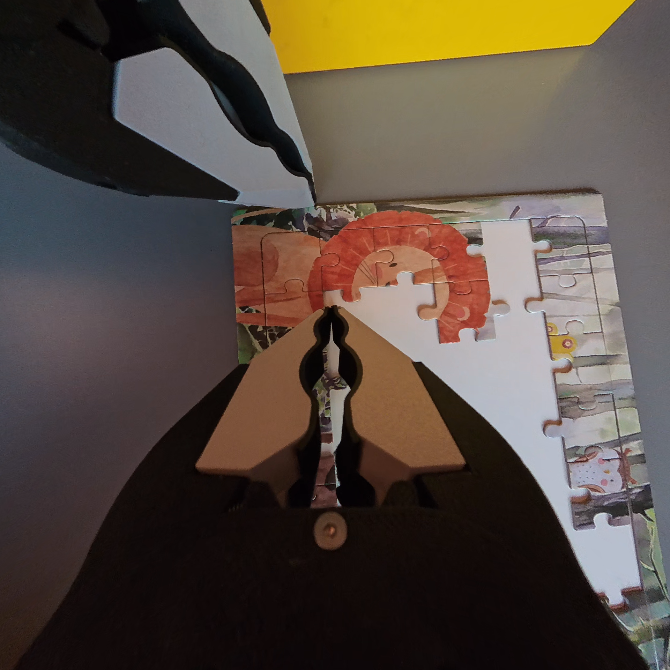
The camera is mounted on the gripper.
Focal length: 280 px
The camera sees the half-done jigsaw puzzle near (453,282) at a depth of 16cm.
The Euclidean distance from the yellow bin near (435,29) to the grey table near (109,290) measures 22cm.
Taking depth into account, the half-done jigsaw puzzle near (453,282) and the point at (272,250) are 10cm apart.
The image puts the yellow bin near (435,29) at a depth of 14cm.
